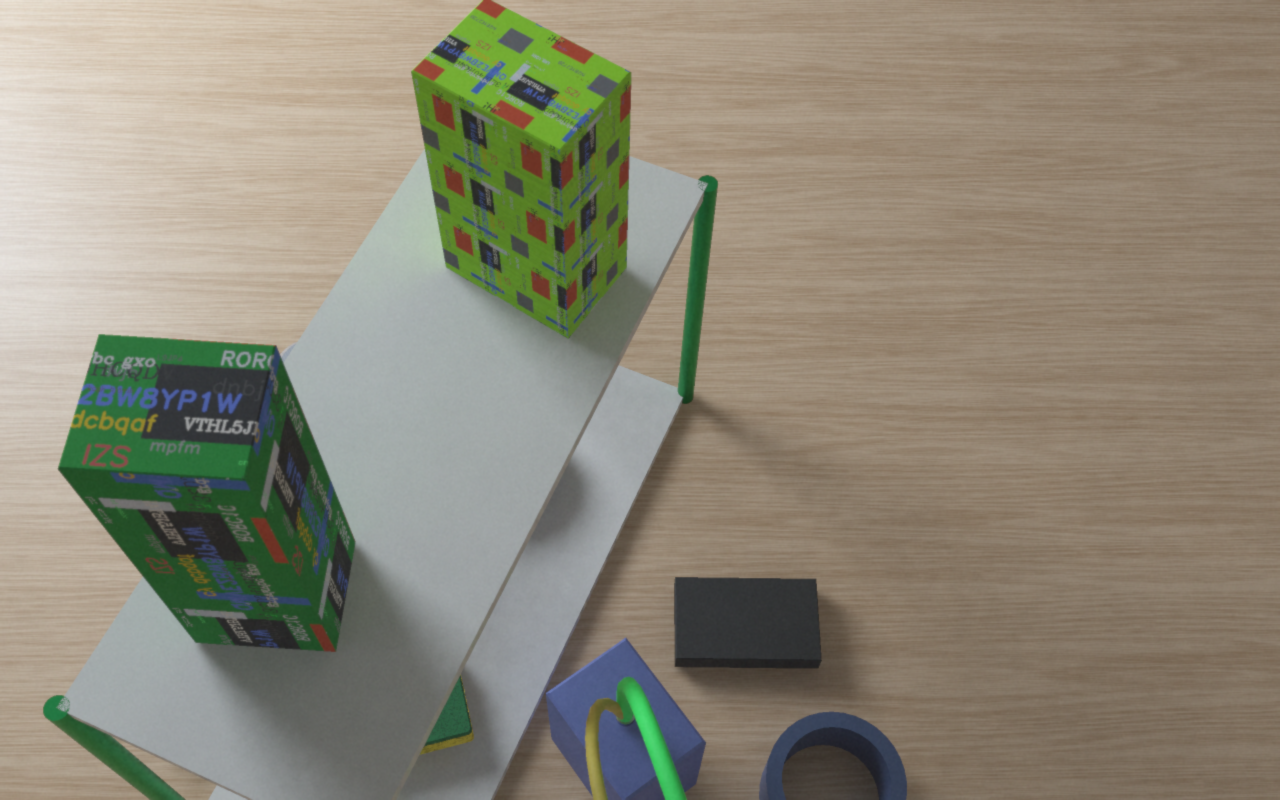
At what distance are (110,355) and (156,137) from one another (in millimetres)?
765

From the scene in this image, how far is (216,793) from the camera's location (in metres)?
0.955

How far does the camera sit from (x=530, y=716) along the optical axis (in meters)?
0.988

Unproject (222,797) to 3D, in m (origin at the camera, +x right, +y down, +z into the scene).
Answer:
(-0.297, 0.282, 0.954)

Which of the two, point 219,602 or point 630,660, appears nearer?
point 219,602

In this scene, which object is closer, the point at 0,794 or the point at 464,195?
the point at 464,195

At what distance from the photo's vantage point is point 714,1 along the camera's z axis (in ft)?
4.472

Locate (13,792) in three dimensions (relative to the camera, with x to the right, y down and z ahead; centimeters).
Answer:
(-44.9, 28.1, 96.2)

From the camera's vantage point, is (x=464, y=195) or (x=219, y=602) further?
(x=464, y=195)

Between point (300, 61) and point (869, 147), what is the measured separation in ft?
1.830

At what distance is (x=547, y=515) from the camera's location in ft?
3.502

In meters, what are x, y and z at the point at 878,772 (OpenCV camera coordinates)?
(0.171, 0.268, 0.964)

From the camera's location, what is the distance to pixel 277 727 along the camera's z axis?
2.306ft

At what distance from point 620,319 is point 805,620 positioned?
1.041 feet

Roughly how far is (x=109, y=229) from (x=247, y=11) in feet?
0.931

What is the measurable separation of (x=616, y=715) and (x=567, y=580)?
19.5 centimetres

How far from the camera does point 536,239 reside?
75.2cm

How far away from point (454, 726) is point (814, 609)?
0.928 feet

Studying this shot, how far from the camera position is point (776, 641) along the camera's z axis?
101.0 cm

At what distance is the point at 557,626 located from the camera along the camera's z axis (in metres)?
1.022

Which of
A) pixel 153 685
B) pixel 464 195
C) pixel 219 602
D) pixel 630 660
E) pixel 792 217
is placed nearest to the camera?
pixel 219 602

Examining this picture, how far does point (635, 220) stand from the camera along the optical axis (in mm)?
870

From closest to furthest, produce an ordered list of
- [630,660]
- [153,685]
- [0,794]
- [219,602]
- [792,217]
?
[219,602]
[153,685]
[630,660]
[0,794]
[792,217]
